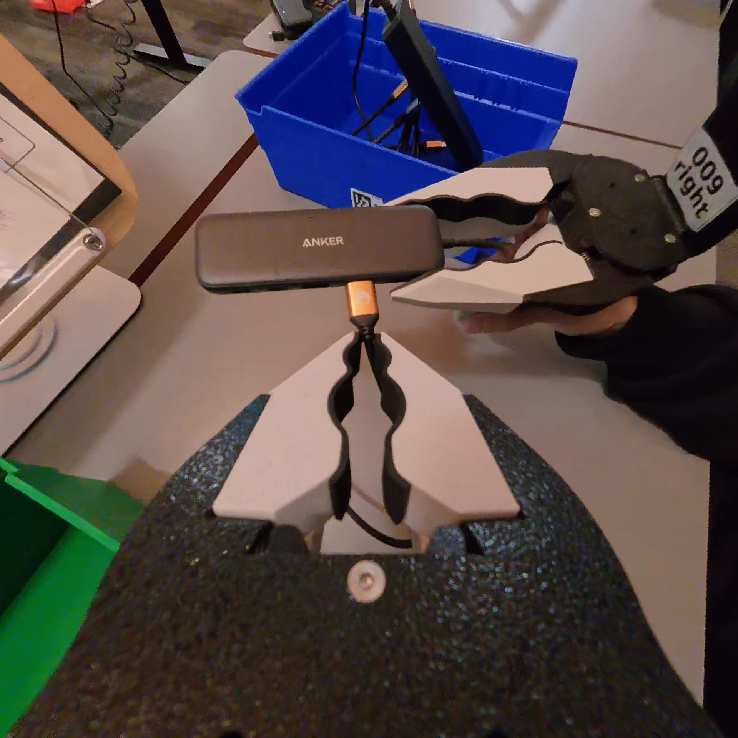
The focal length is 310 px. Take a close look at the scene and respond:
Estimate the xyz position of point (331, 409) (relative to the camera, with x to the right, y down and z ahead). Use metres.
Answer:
(-0.011, 0.012, 0.090)

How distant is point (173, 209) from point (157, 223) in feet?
0.093

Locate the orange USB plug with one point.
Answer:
[360,300]

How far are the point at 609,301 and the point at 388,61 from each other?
43.3 centimetres

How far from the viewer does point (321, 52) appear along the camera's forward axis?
37.0 cm

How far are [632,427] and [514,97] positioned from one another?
38.2 centimetres

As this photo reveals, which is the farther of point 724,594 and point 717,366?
point 724,594

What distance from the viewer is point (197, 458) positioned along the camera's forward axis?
0.077 metres

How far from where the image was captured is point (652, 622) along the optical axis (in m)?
0.227

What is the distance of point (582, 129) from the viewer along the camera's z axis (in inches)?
17.06

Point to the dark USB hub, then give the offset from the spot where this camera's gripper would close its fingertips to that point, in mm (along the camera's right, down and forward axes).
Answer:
(315, 249), offset (-25, -42, -5)

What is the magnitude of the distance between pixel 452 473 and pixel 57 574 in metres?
0.346

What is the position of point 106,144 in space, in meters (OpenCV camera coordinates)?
(-0.210, -0.179, 0.248)

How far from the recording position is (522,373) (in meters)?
0.301

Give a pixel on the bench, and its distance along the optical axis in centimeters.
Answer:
(239, 359), 31.3 centimeters

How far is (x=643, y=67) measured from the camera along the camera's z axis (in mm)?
489

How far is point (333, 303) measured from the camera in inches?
13.19

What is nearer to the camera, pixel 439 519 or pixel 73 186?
pixel 439 519

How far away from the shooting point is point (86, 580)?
0.243 metres

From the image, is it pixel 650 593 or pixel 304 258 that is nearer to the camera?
pixel 304 258
